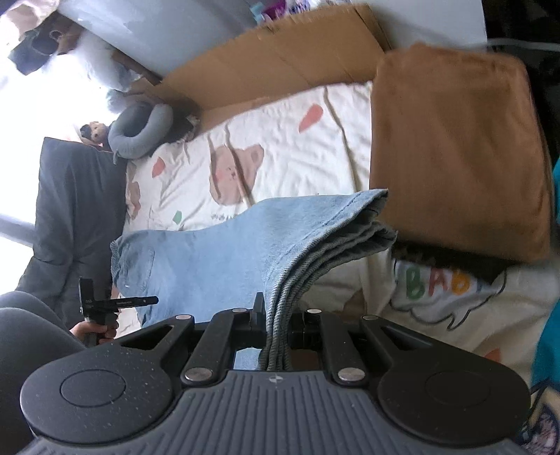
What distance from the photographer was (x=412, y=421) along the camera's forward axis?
37mm

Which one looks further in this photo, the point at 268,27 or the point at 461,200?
the point at 268,27

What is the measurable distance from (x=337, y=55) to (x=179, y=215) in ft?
1.794

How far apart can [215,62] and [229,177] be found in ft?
1.025

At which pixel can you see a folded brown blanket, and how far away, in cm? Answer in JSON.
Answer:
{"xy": [455, 151], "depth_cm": 23.9}

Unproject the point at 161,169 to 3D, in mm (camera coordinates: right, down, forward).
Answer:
(-378, -216, 750)

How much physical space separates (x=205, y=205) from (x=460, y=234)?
0.543 m

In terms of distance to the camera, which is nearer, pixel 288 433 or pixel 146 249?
pixel 288 433

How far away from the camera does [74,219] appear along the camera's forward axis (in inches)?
28.88

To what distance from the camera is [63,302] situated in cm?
71.5

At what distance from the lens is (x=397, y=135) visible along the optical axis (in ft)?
0.902

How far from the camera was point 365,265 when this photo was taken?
1.136 ft

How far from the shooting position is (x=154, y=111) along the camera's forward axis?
75.6cm

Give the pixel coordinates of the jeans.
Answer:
[245,252]

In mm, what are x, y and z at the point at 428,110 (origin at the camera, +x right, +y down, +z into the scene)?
(181, -153, 251)

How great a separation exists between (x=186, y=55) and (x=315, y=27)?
0.447 m

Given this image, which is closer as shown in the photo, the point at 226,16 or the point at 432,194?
the point at 432,194

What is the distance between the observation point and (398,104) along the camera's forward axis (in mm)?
272

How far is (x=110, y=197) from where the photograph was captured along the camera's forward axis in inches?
32.09
